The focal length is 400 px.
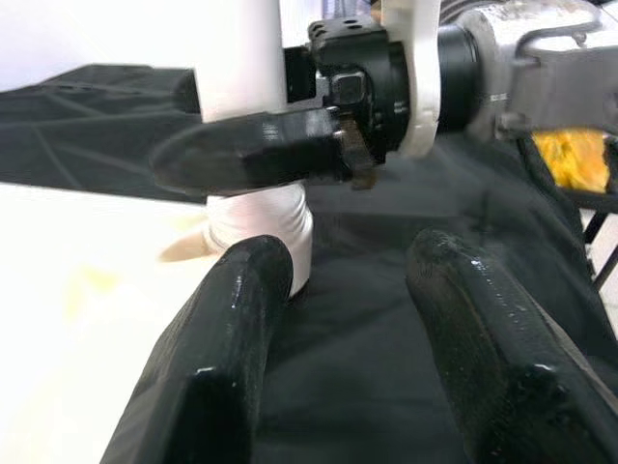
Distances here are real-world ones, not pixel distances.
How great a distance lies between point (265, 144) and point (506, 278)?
3.42 inches

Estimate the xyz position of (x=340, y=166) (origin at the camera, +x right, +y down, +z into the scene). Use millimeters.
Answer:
(10, -23, 142)

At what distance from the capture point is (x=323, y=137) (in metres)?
0.135

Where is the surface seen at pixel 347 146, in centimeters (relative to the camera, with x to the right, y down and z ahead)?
(1.2, -2.9, 13.6)

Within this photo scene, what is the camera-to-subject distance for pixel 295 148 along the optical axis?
0.132 m

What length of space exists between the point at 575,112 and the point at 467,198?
150 mm

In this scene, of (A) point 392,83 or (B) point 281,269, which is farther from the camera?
(A) point 392,83

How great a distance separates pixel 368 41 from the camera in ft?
0.457

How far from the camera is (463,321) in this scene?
0.067 meters

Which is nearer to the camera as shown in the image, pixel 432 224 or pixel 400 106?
pixel 400 106

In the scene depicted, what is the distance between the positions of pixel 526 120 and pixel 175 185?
14.0cm

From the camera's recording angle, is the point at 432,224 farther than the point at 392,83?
Yes

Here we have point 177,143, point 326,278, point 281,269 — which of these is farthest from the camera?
point 326,278

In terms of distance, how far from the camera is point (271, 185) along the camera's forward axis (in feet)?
0.456

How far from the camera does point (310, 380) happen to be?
0.184m

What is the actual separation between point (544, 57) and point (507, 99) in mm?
18

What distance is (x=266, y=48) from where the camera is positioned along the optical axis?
0.488ft

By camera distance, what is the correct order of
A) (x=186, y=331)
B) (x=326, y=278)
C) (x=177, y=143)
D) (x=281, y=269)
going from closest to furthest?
(x=186, y=331)
(x=281, y=269)
(x=177, y=143)
(x=326, y=278)

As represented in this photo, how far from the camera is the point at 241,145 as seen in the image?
5.06 inches

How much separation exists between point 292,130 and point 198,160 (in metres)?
0.033

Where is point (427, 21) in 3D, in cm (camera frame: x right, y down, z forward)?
(3.9, -7.2, 13.5)

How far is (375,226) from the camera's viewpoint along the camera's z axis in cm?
27.7

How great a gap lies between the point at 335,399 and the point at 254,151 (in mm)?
115
